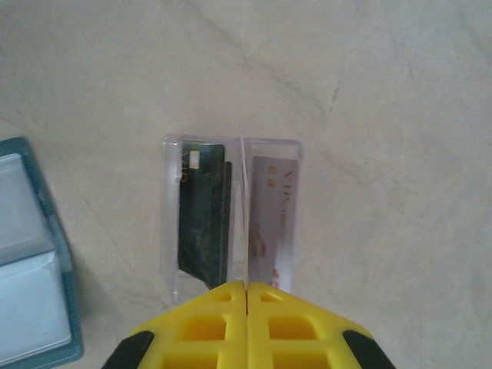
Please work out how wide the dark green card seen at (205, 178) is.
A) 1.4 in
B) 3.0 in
A) 1.4 in
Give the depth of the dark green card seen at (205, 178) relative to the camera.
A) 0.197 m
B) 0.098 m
A) 0.197 m
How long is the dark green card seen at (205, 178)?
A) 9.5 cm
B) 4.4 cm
A) 9.5 cm
